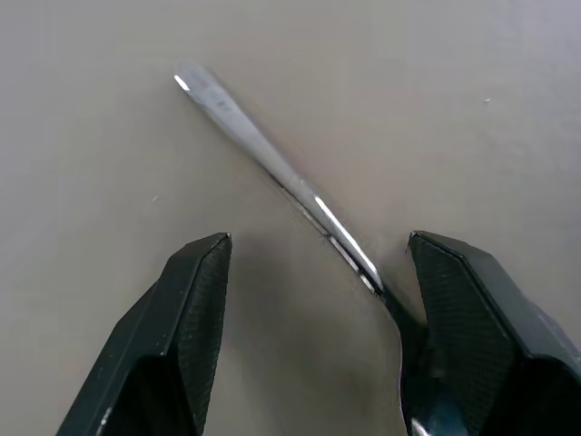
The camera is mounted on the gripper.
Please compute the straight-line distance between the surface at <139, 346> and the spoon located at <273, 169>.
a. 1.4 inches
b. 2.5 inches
b. 2.5 inches
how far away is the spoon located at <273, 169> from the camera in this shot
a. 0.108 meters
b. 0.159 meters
a. 0.108 meters
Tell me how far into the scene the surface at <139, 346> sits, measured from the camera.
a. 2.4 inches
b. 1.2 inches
a. 2.4 inches
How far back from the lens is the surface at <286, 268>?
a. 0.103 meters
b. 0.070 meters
a. 0.103 meters
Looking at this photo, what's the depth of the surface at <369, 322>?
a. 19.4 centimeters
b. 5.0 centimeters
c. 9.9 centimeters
c. 9.9 centimeters
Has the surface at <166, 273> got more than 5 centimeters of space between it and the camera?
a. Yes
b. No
a. Yes
